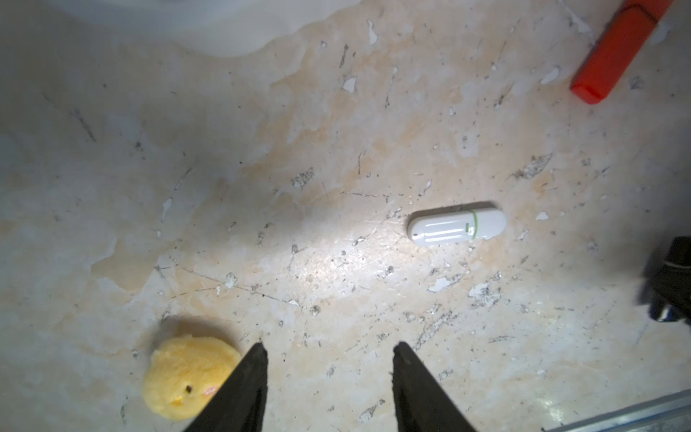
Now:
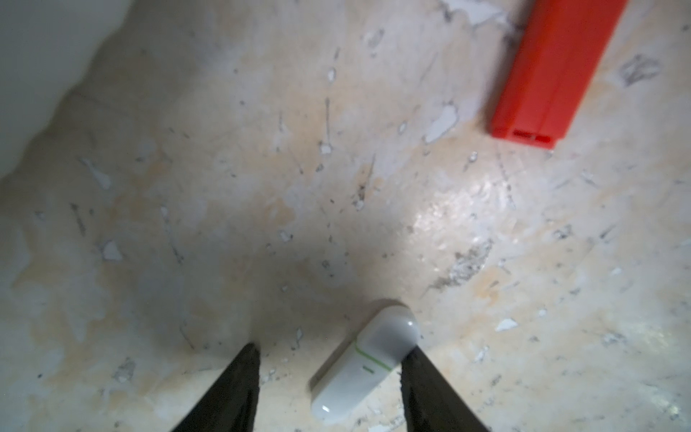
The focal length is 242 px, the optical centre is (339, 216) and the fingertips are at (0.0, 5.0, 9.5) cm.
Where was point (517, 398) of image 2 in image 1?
[531, 278]
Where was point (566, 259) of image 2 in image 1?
[583, 180]
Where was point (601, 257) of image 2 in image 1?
[599, 185]
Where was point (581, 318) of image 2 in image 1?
[580, 224]
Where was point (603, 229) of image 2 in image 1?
[604, 167]
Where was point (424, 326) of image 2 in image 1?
[500, 202]
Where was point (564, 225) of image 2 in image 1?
[588, 158]
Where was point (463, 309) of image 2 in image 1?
[524, 197]
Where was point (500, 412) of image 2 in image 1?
[518, 288]
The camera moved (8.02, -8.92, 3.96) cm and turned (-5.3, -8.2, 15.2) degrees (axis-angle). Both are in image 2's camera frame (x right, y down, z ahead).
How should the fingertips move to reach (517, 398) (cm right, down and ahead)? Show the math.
Same point in image 1: (531, 278)
Lens distortion: small
Without the rotation = (531, 278) rotated by (5.3, 8.2, -15.2) degrees = (601, 198)
Disparity in y = 198 - 398 = -200 px
Pixels from centre = 198 - 216 = -18 px
Depth = (focal length * move down - pixels from centre * move ahead) / disparity = (242 * (-8.92) - (-18) * 3.96) / (-200) = (-2158.64 - (-71.28)) / (-200) = -2087.36 / (-200) = 10.4 cm
Right of the camera ≈ 7.7 cm
Down from the camera ≈ 7.4 cm
From the fingertips = (right, down, depth) - fingertips = (7.7, 7.4, 10.4) - (0.0, 5.0, 9.5) = (7.7, 2.4, 0.9) cm
Would closing now pinch that exact spot? no
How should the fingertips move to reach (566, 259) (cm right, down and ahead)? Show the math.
Same point in image 1: (583, 180)
Lens distortion: small
Without the rotation = (583, 180) rotated by (5.3, 8.2, -15.2) degrees = (649, 66)
Disparity in y = 66 - 259 = -193 px
Pixels from centre = 66 - 216 = -150 px
Depth = (focal length * move down - pixels from centre * move ahead) / disparity = (242 * (-8.92) - (-150) * 3.96) / (-193) = (-2158.64 - (-594)) / (-193) = -1564.64 / (-193) = 8.1 cm
Right of the camera ≈ 7.7 cm
Down from the camera ≈ 1.3 cm
From the fingertips = (right, down, depth) - fingertips = (7.7, 1.3, 8.1) - (0.0, 5.0, 9.5) = (7.7, -3.7, -1.4) cm
Would closing now pinch that exact spot? no
